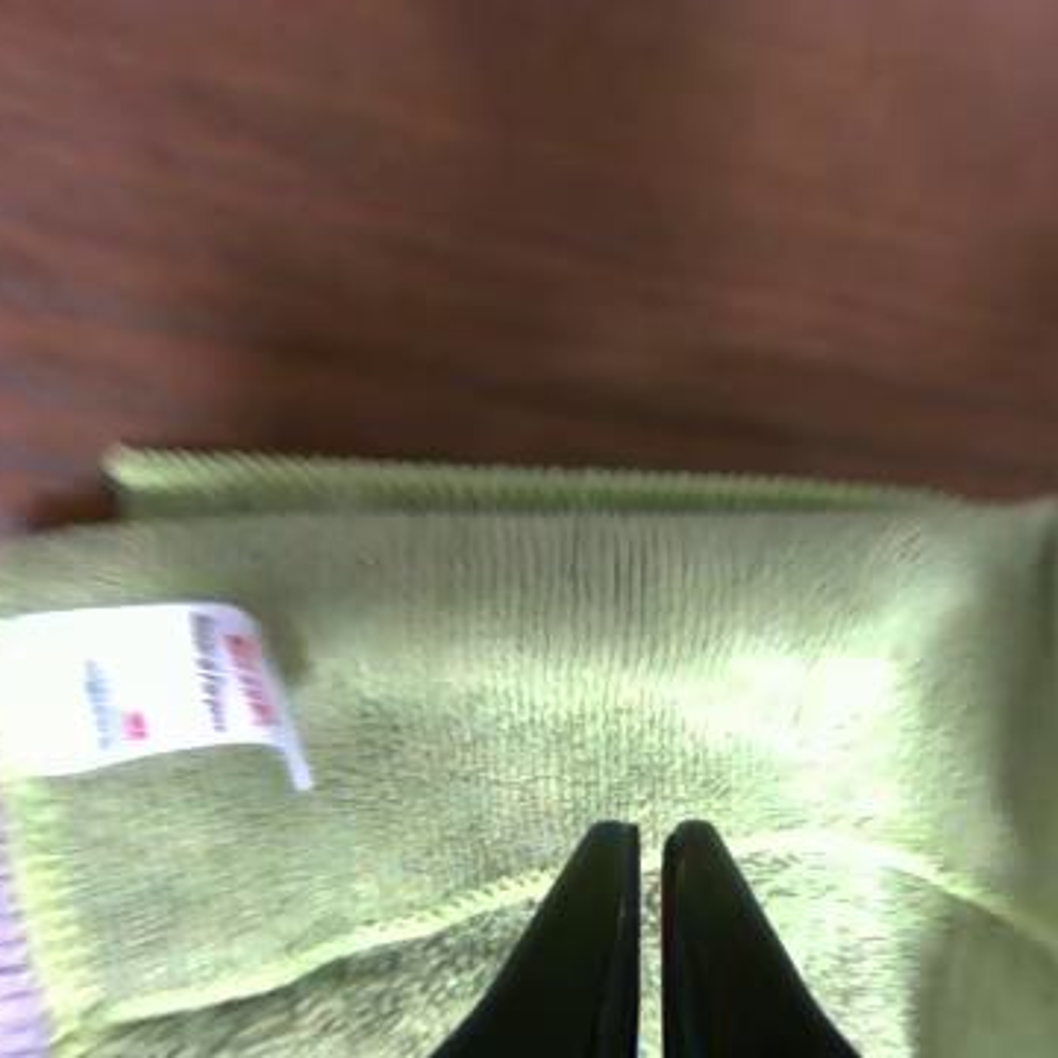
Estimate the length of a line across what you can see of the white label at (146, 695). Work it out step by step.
True size: about 2.1 cm
Edges: (143, 757), (151, 607)
Size in pixels = sqrt((151 - 143)^2 + (757 - 607)^2) = 150 px
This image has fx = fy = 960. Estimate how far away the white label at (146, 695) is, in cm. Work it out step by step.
Depth = focal length * true size / size in pixels = 960 * 2.1 / 150 = 13.4 cm
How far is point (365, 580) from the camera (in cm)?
14.6
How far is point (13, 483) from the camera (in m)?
0.131
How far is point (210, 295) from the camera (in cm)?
13.9
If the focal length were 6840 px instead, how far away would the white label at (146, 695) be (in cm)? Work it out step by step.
Depth = focal length * true size / size in pixels = 6840 * 2.1 / 150 = 95.8 cm
